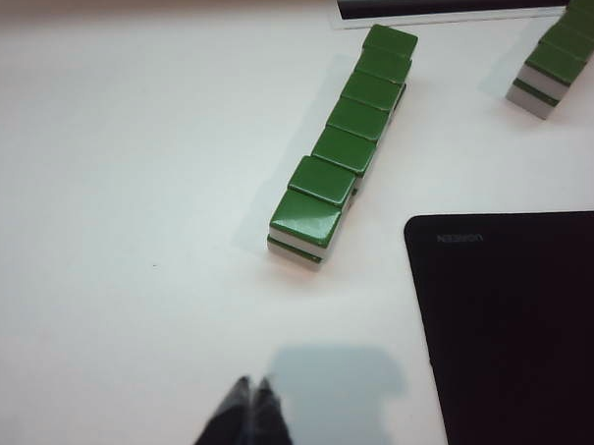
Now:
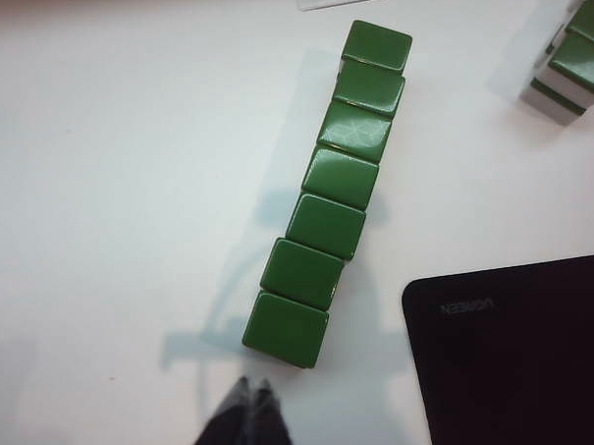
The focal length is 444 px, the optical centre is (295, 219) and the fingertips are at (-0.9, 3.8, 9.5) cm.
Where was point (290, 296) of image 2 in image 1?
[310, 193]
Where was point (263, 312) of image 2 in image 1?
[287, 203]
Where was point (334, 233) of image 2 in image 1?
[349, 154]
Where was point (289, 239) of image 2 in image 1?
[313, 156]
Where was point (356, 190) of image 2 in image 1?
[370, 125]
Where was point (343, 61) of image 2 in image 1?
[363, 49]
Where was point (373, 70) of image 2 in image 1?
[386, 55]
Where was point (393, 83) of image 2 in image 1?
[402, 64]
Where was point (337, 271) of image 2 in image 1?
[350, 181]
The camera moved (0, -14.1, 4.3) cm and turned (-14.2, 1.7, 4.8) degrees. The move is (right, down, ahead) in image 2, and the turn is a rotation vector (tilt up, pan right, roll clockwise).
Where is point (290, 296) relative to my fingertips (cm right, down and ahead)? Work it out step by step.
In image 1: (310, 193)
Lens distortion: small
With the camera's turn undone = (310, 193) rotated by (14.2, -1.7, -4.8) degrees = (290, 78)
Shift in y = 78 - 296 = -218 px
Pixels from centre = 78 - 219 = -141 px
Depth = (focal length × move down - pixels from centre × move ahead) / shift = (444 × (-14.1) - (-141) × 4.3) / (-218) = (-6260.4 - (-606.3)) / (-218) = -5654.1 / (-218) = 25.9 cm
Right of the camera = (x - centre x) × depth / focal length = (290 - 295) × 25.9 / 444 = -0.3 cm
Down from the camera = (y - centre y) × depth / focal length = (296 - 219) × 25.9 / 444 = 4.5 cm
From the fingertips = (right, down, depth) - fingertips = (-0.3, 4.5, 25.9) - (-0.9, 3.8, 9.5) = (0.6, 0.7, 16.4) cm
Between the fingers? no
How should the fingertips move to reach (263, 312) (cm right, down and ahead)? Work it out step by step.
In image 1: (287, 203)
Lens distortion: small
With the camera's turn undone = (287, 203) rotated by (14.2, -1.7, -4.8) degrees = (267, 91)
Shift in y = 91 - 312 = -221 px
Pixels from centre = 91 - 219 = -128 px
Depth = (focal length × move down - pixels from centre × move ahead) / shift = (444 × (-14.1) - (-128) × 4.3) / (-221) = (-6260.4 - (-550.4)) / (-221) = -5710 / (-221) = 25.8 cm
Right of the camera = (x - centre x) × depth / focal length = (263 - 295) × 25.8 / 444 = -1.9 cm
Down from the camera = (y - centre y) × depth / focal length = (312 - 219) × 25.8 / 444 = 5.4 cm
From the fingertips = (right, down, depth) - fingertips = (-1.9, 5.4, 25.8) - (-0.9, 3.8, 9.5) = (-1.0, 1.6, 16.3) cm
Between the fingers? no
